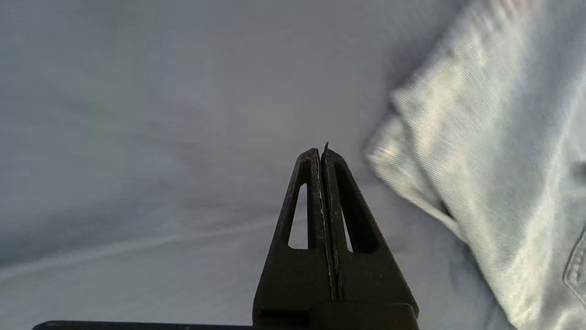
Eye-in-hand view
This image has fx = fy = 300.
distance from point x=483, y=183 to the garment seen at x=494, y=138 (cm) = 3
depth to the garment seen at x=494, y=138 (cm) = 22
sensor-to-point x=198, y=40 distance (cm) = 18
